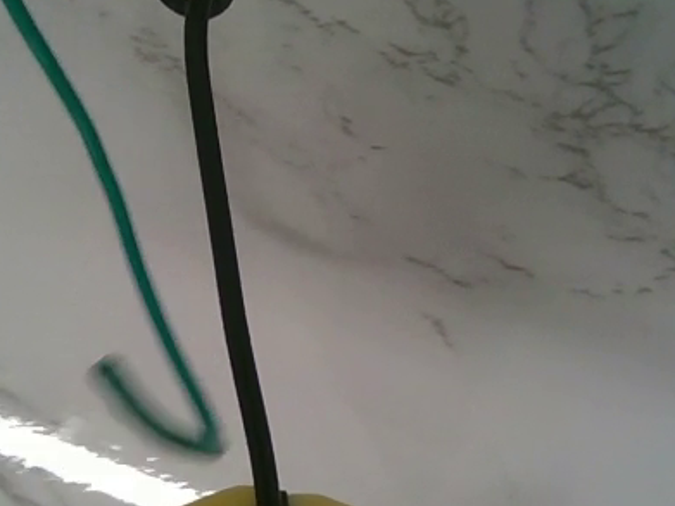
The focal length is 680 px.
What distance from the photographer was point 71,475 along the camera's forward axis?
151mm

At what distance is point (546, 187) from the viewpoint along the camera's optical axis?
0.154 meters

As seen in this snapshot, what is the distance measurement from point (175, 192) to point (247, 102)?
0.024 metres

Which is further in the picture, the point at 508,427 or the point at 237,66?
the point at 508,427

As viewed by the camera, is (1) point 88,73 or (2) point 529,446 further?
(2) point 529,446

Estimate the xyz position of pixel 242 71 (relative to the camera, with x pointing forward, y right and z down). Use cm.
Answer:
(14.2, -2.0, -3.8)

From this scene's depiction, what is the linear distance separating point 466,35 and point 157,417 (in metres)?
0.107

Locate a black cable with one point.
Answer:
[232,275]

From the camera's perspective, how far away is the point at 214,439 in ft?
0.505

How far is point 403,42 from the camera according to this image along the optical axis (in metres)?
0.145

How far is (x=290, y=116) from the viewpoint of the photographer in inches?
5.69

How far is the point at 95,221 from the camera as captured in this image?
0.143 metres

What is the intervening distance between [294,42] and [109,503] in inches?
4.41

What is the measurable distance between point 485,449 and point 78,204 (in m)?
0.108

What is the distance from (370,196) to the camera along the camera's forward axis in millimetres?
149

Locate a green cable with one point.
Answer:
[99,159]

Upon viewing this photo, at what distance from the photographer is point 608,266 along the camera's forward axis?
0.521 ft

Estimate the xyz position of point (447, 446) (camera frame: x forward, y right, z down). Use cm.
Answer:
(16.1, 2.5, 4.5)
